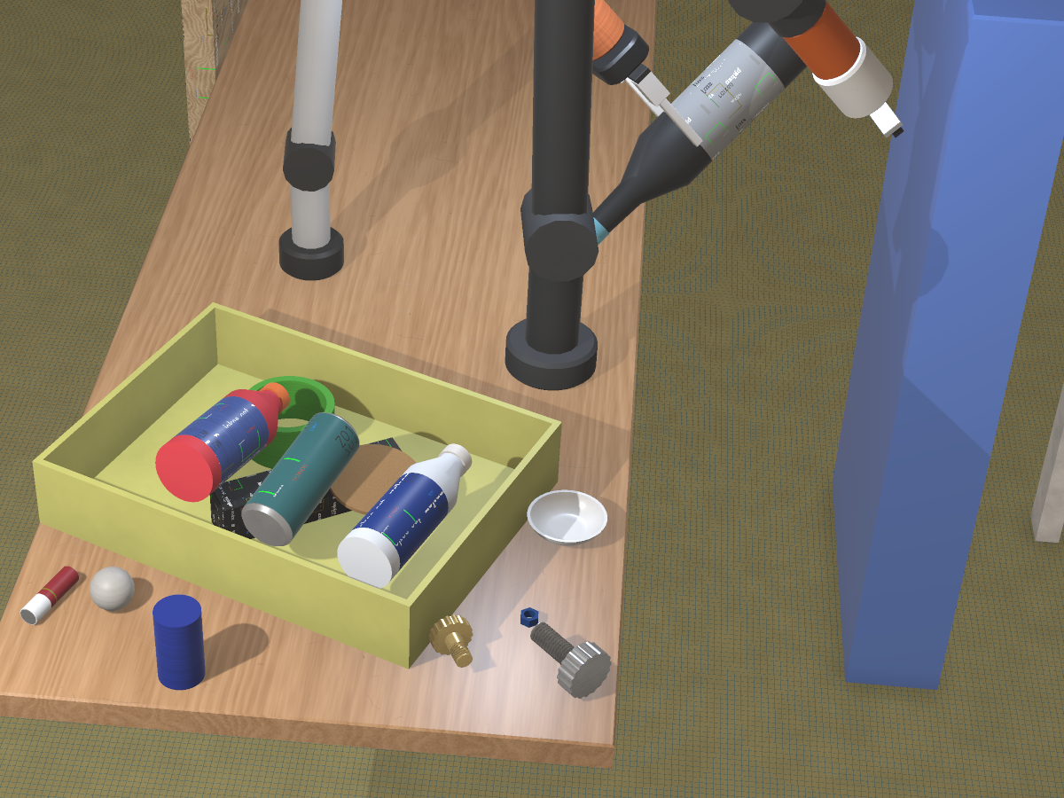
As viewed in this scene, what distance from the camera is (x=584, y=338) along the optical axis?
2224 mm

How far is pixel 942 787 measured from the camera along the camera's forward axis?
3.022 metres

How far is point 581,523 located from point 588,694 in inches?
8.94

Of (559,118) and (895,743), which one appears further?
(895,743)

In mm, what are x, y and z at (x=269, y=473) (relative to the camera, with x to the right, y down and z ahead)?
(-249, 70, 2003)

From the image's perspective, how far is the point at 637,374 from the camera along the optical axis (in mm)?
3780

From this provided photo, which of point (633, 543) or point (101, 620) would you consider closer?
point (101, 620)

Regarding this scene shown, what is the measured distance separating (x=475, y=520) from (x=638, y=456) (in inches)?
66.50

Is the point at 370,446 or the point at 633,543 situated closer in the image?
the point at 370,446

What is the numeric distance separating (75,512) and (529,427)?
438 mm

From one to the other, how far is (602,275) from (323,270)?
313 mm

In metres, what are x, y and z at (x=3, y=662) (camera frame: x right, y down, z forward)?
(-0.464, 0.231, 1.854)

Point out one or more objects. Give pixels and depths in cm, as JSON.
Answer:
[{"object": "bolt", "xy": [452, 638], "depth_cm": 186.6}]

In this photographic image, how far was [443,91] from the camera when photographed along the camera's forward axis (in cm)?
270.2

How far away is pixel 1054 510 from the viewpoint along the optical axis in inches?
134.55

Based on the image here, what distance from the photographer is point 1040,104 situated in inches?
101.30

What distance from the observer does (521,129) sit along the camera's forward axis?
263.6cm

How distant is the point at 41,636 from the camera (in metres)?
1.882
